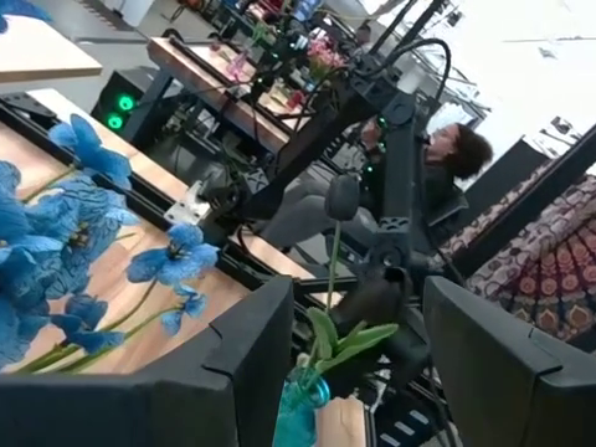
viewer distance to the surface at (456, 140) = 196.4cm.
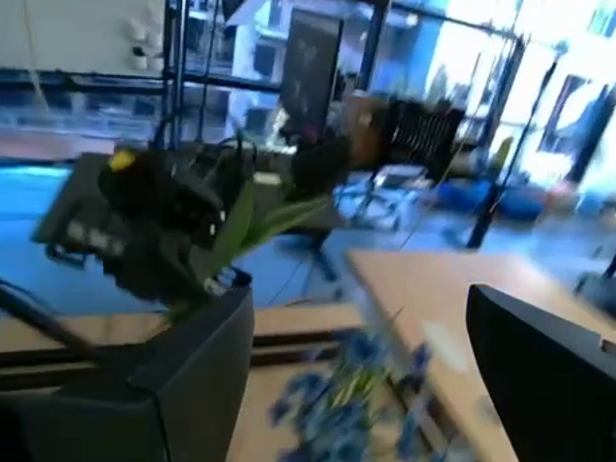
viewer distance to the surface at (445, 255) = 154.9cm.
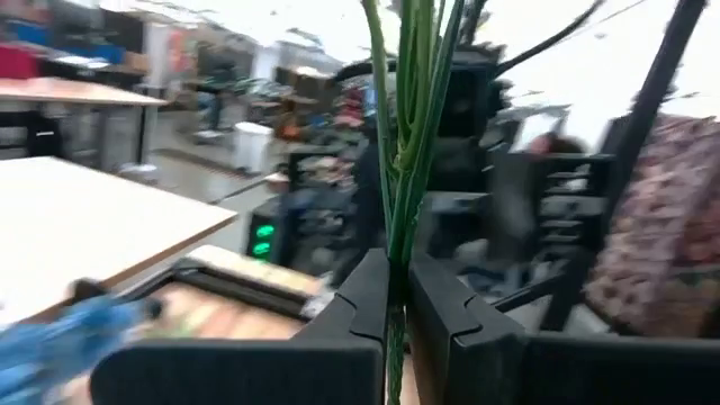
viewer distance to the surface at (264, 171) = 496.1cm.
